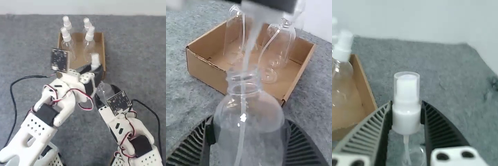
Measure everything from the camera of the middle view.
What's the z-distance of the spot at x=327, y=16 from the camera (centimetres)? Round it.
48 centimetres
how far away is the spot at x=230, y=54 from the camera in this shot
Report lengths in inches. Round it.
14 inches
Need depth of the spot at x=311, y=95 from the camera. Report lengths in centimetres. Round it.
32 centimetres
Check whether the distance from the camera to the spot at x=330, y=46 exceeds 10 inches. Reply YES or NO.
YES
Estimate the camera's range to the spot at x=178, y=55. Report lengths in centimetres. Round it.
33 centimetres
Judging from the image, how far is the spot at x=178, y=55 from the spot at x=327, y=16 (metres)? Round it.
0.38 metres
